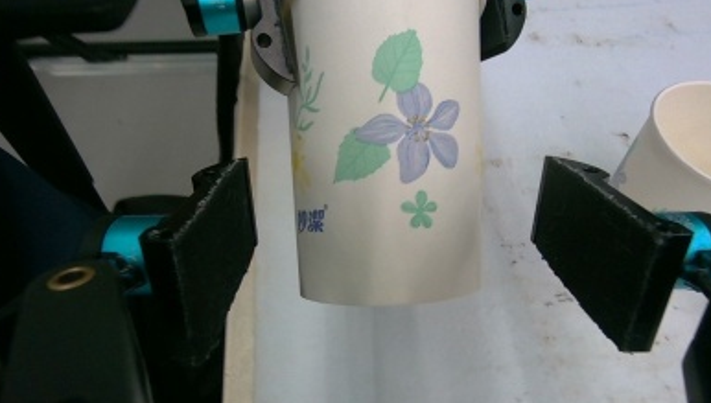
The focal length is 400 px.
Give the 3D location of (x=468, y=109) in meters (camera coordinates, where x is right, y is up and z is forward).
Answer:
(0.028, 0.023, 0.099)

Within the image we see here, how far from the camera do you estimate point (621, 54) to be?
33.9 cm

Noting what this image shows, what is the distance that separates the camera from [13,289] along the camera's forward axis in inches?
9.59

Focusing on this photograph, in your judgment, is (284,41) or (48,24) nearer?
(284,41)

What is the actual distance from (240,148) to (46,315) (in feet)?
0.747

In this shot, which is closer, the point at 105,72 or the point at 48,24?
the point at 48,24

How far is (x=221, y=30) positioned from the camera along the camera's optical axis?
0.340ft

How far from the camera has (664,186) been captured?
0.573 ft

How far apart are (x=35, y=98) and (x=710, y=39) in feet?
2.064

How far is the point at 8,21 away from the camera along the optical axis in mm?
301

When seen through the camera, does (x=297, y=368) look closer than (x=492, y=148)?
Yes

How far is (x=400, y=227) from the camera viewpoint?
0.095 m

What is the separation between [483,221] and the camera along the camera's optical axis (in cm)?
23.8

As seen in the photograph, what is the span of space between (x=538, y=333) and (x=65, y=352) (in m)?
0.202

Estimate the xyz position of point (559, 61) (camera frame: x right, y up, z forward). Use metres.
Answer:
(0.171, 0.117, 0.331)

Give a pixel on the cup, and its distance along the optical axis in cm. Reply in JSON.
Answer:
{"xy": [387, 149], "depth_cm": 9.2}

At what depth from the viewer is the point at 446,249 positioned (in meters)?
0.099

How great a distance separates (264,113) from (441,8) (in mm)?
220
